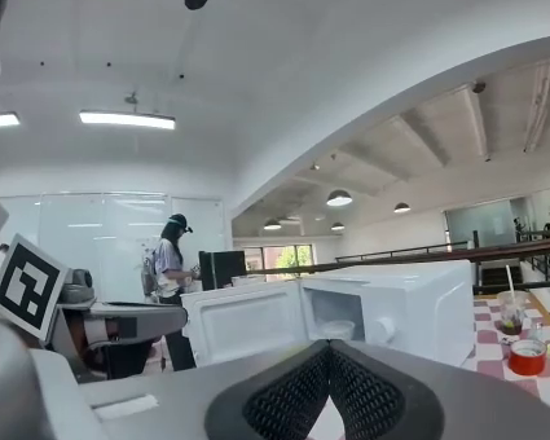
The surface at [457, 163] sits 4.16 meters from the camera.
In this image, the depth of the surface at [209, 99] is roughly 2.87 meters.
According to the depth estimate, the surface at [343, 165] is 5.13 meters from the camera.
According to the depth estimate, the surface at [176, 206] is 3.47 meters from the camera.
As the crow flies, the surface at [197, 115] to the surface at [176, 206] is 1.57 meters.
